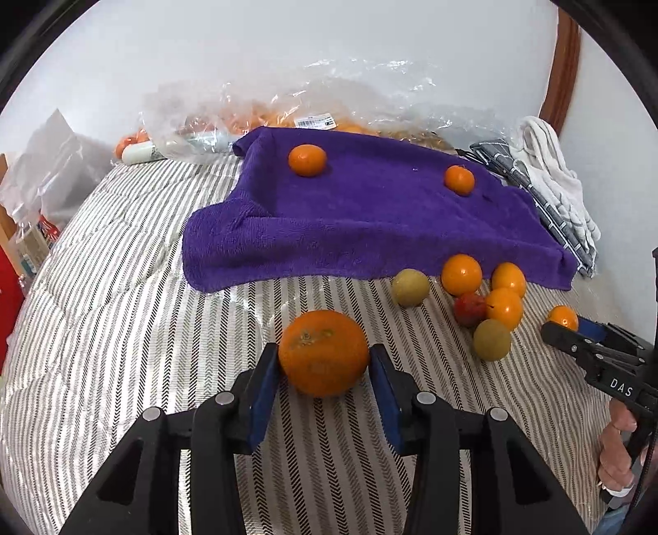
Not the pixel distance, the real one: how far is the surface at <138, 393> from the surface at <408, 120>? 46.7 cm or so.
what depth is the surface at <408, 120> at Around 33.3 cm.
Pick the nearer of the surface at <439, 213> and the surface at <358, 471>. The surface at <358, 471> is nearer the lens.
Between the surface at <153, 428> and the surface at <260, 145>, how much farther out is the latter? Looks like 16.3 cm.
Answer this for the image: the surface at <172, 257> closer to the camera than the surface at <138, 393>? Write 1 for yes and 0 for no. 0
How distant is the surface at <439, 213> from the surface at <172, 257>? roughly 24.9 cm
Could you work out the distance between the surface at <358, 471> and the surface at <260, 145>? They're about 26.9 cm apart.
